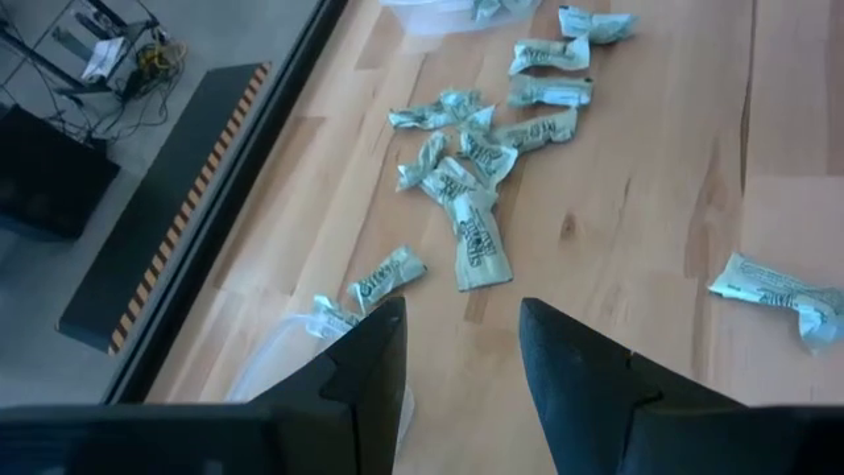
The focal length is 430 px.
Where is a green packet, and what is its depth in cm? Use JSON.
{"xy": [561, 54], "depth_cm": 29.8}
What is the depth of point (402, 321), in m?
0.094
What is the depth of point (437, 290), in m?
0.264
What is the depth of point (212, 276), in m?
0.351
